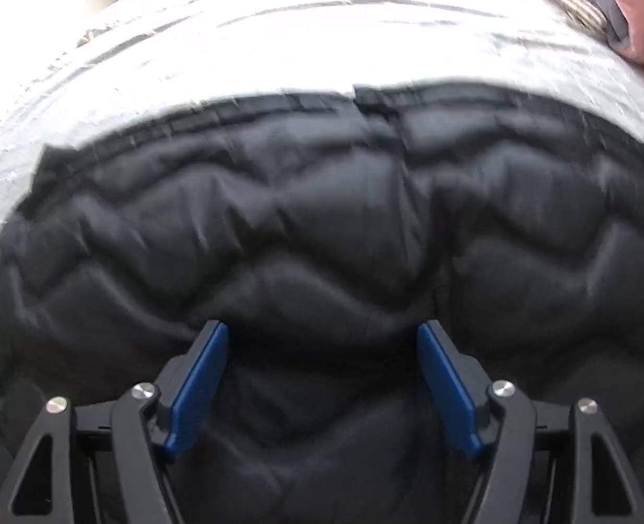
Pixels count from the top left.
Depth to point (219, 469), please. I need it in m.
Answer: 0.099 m
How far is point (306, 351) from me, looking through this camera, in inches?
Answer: 4.7 in
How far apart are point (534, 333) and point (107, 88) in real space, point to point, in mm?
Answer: 545 mm
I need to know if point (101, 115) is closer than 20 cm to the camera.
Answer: Nope
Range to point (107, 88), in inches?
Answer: 13.6 in
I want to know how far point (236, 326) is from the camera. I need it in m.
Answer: 0.123 m
